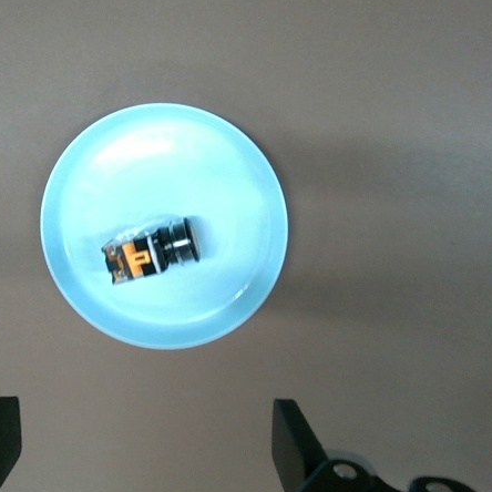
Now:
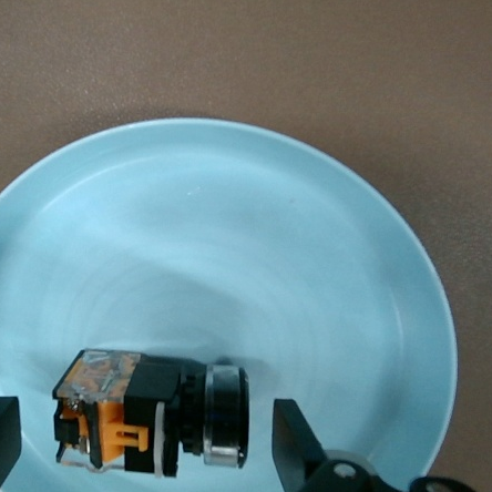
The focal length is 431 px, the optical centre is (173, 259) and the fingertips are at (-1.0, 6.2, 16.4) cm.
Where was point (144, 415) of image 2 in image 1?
[143, 245]
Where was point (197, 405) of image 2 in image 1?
[167, 235]
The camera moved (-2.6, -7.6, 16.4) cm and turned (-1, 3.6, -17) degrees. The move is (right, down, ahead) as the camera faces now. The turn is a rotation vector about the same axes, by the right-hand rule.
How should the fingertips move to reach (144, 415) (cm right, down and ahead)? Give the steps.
In image 1: (143, 245)
Lens distortion: small
Corrected for the turn = (143, 245) rotated by (1, -3.6, 17) degrees = (123, 225)
Disparity in y = 225 - 415 = -190 px
Pixels from centre = 225 - 259 = -34 px
Depth = (focal length * move down - pixels from centre * move ahead) / disparity = (431 * (-7.6) - (-34) * 16.4) / (-190) = (-3275.6 - (-557.6)) / (-190) = -2718 / (-190) = 14.3 cm
Right of the camera = (x - centre x) * depth / focal length = (144 - 173) * 14.3 / 431 = -1.0 cm
Down from the camera = (y - centre y) * depth / focal length = (415 - 259) * 14.3 / 431 = 5.2 cm
Offset = (right, down, depth) - fingertips = (-1.0, 5.2, 14.3) - (-1.0, 6.2, 16.4) = (0.0, -1.0, -2.1) cm
Would closing now pinch that exact spot? maybe
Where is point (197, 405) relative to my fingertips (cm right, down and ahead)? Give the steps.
In image 1: (167, 235)
Lens distortion: small
Corrected for the turn = (167, 235) rotated by (1, -3.6, 17) degrees = (149, 223)
Disparity in y = 223 - 405 = -182 px
Pixels from centre = 223 - 259 = -36 px
Depth = (focal length * move down - pixels from centre * move ahead) / disparity = (431 * (-7.6) - (-36) * 16.4) / (-182) = (-3275.6 - (-590.4)) / (-182) = -2685.2 / (-182) = 14.8 cm
Right of the camera = (x - centre x) * depth / focal length = (197 - 173) * 14.8 / 431 = 0.8 cm
Down from the camera = (y - centre y) * depth / focal length = (405 - 259) * 14.8 / 431 = 5.0 cm
Offset = (right, down, depth) - fingertips = (0.8, 5.0, 14.8) - (-1.0, 6.2, 16.4) = (1.8, -1.2, -1.6) cm
Would closing now pinch that exact spot? maybe
